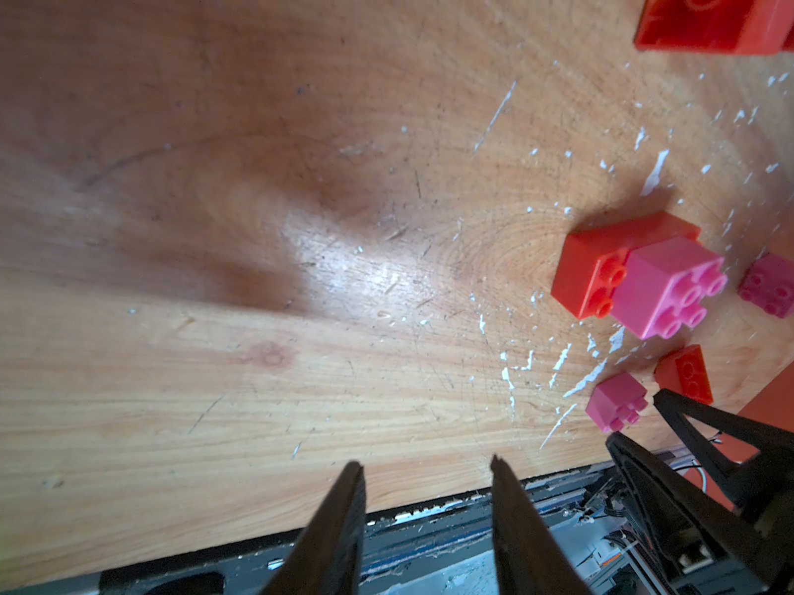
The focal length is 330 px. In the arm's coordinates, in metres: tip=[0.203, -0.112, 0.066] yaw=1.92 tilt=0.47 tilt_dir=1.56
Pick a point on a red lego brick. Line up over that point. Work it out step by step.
Red lego brick: pixel (590, 273)
Where the gripper would land: (368, 351)
Offset right in the image ≈ 0.089 m
Offset up in the image ≈ 0.022 m
Image right, in the arm's axes = (cos(yaw), sin(yaw)) = (cos(1.92), sin(1.92)) = (-0.342, 0.940)
Image up, in the arm's axes = (-sin(yaw), cos(yaw)) = (-0.940, -0.342)
Move = offset right × image right + offset up × image up = 0.089 × (-0.342, 0.940) + 0.022 × (-0.940, -0.342) = (-0.051, 0.076) m
Goal = tip + move = (0.203, -0.112) + (-0.051, 0.076) = (0.152, -0.036) m
Length of the move = √((-0.051)² + 0.076²) = 0.092 m
Lined up before moving (within 0.02 m)? 0.092 ≥ 0.02, so no
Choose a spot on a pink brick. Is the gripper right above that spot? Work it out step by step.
Pink brick: pixel (673, 269)
Where the gripper would land: (368, 351)
Offset right in the image ≈ 0.109 m
Offset up in the image ≈ 0.028 m
Image right, in the arm's axes = (cos(yaw), sin(yaw)) = (cos(1.92), sin(1.92)) = (-0.342, 0.940)
Image up, in the arm's axes = (-sin(yaw), cos(yaw)) = (-0.940, -0.342)
Move = offset right × image right + offset up × image up = 0.109 × (-0.342, 0.940) + 0.028 × (-0.940, -0.342) = (-0.064, 0.093) m
Goal = tip + move = (0.203, -0.112) + (-0.064, 0.093) = (0.139, -0.019) m
Length of the move = √((-0.064)² + 0.093²) = 0.113 m
Lined up (within 0.02 m)? 0.113 ≥ 0.02, so no
